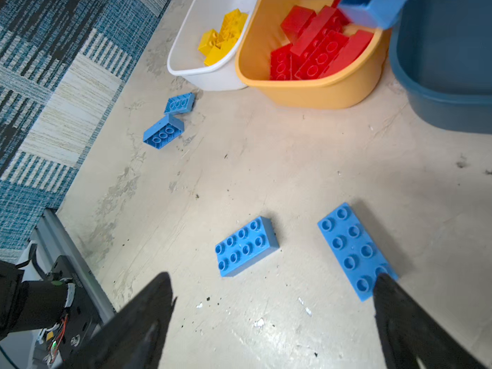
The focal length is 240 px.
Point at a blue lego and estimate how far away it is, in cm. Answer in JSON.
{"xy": [362, 261], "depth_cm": 18.5}
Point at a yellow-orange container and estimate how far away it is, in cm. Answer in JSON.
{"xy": [334, 92], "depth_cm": 22.2}
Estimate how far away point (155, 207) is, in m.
0.370
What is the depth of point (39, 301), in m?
0.350
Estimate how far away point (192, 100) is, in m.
0.413
